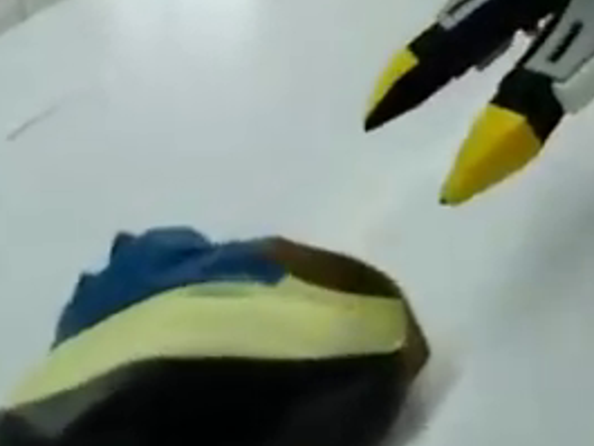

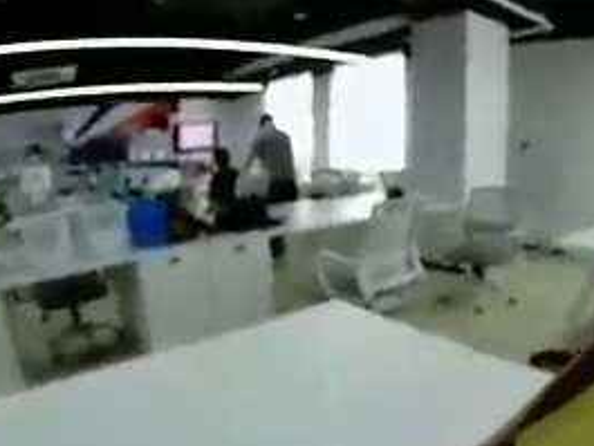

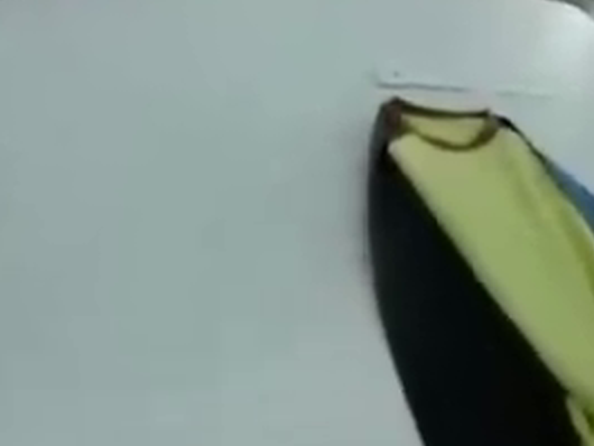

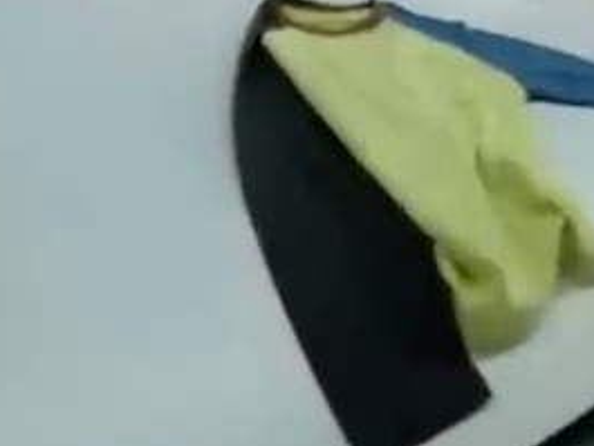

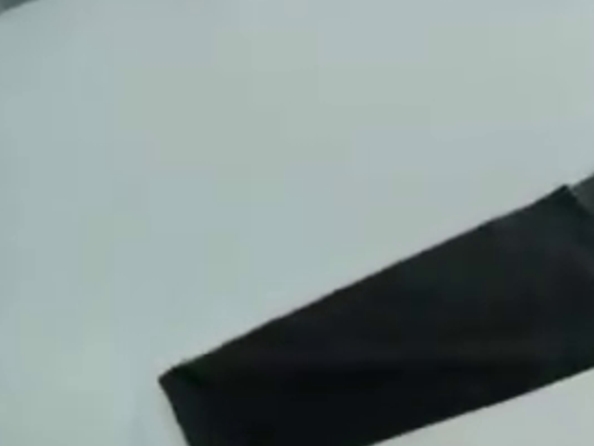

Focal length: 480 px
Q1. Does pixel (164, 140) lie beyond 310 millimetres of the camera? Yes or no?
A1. Yes.

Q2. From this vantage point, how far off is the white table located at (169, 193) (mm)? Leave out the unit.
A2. 392

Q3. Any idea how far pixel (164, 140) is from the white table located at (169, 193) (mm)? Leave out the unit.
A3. 80

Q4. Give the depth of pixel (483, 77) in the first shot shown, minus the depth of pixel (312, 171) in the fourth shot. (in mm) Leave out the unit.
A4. 56

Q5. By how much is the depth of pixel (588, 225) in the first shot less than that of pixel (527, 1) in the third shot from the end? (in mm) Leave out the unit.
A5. 790

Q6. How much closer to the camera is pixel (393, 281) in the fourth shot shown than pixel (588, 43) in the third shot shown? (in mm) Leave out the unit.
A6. 573

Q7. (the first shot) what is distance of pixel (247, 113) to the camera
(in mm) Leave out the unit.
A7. 377

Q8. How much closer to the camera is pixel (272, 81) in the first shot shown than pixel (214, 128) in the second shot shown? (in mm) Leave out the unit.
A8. 5178

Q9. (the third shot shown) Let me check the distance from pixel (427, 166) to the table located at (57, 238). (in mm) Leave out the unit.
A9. 342

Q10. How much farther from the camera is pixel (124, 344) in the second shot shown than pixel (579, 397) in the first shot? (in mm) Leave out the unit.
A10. 2976

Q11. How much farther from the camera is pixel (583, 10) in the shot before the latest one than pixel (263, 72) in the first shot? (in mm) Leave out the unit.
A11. 213

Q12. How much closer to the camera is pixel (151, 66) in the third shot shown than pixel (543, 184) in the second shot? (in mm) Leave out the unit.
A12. 4147

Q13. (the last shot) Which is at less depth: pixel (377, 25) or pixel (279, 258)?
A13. pixel (279, 258)

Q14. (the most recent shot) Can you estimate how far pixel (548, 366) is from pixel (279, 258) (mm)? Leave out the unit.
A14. 190

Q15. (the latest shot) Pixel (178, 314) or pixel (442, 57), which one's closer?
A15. pixel (178, 314)

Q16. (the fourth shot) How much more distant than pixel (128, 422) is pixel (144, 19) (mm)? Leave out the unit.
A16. 267

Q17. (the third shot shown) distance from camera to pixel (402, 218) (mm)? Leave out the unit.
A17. 383

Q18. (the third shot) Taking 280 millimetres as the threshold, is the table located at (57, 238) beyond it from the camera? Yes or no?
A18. Yes.

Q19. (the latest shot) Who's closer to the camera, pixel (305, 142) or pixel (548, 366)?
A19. pixel (548, 366)

